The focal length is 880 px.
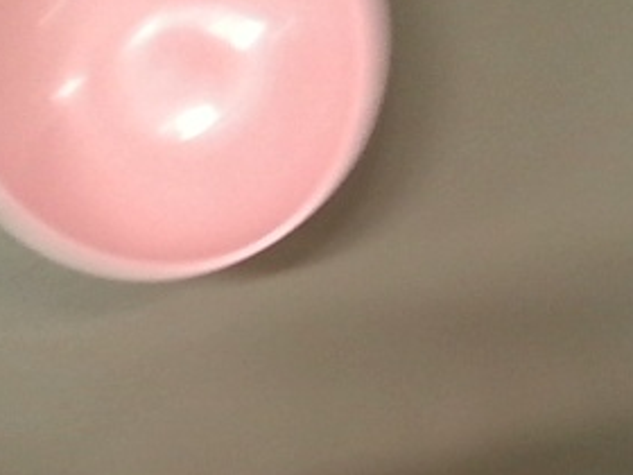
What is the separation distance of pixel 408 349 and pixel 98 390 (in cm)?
11.8

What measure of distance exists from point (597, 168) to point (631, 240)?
0.03 metres

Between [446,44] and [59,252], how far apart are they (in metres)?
0.16

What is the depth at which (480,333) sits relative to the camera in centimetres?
32.5

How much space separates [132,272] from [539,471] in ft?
0.55

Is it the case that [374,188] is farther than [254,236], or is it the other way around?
[374,188]

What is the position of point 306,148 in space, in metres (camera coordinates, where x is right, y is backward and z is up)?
(-0.003, -0.294, 0.029)

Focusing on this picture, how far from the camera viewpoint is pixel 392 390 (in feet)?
1.07

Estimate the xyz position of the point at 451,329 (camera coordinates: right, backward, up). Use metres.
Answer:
(0.050, -0.326, -0.034)

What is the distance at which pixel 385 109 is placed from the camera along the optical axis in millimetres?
328

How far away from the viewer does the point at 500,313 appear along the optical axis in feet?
1.07

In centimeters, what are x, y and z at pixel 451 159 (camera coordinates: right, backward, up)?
(4.9, -32.7, 2.8)

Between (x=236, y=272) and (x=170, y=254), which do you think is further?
(x=236, y=272)

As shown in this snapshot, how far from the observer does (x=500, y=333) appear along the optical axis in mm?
325

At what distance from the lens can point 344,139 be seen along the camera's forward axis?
272 millimetres

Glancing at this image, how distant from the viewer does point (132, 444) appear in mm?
327

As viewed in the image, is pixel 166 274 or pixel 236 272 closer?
pixel 166 274

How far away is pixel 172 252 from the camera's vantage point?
0.29m

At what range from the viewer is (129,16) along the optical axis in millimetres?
314

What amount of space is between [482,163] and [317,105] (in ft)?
0.23

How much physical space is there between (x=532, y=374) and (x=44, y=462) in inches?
7.43
